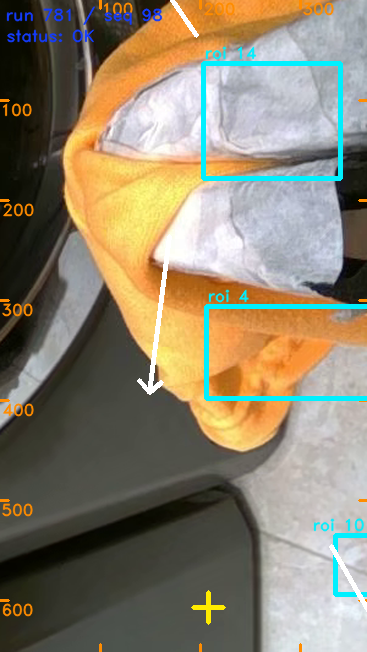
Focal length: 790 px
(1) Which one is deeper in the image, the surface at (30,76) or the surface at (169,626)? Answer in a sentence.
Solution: That's the surface at (169,626).
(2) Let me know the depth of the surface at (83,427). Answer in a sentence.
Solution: I'd estimate 0.638 meters.
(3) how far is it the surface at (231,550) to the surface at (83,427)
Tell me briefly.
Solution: About 0.316 meters apart.
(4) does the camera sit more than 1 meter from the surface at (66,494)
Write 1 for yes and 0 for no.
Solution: 0
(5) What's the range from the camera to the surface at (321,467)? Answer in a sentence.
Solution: That's 0.878 meters.
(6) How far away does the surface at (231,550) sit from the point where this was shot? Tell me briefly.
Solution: 0.878 meters, roughly.
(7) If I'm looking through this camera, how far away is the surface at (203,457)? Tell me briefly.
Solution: Approximately 0.782 meters.
